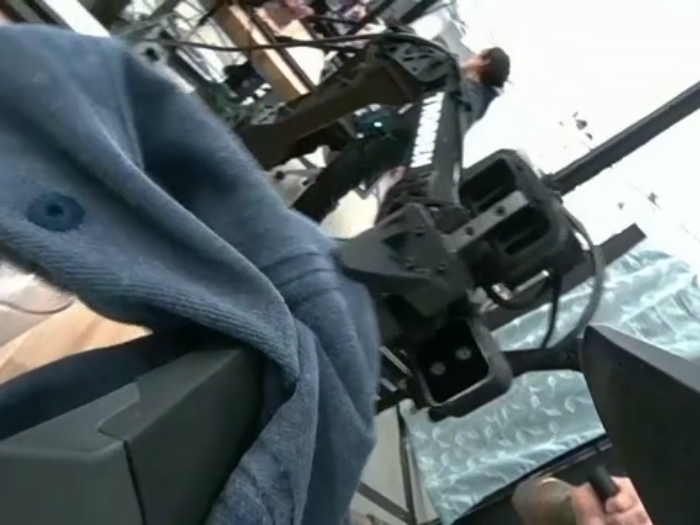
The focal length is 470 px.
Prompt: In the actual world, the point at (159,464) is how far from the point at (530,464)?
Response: 2.770 m

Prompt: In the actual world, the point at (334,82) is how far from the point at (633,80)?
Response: 4.222 m

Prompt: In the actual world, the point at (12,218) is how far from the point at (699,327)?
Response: 2.843 m

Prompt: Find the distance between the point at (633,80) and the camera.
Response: 3.803 m

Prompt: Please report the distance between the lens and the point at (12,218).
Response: 0.095 m

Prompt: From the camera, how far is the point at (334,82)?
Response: 0.617 m

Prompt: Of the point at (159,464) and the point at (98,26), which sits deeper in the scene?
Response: the point at (98,26)

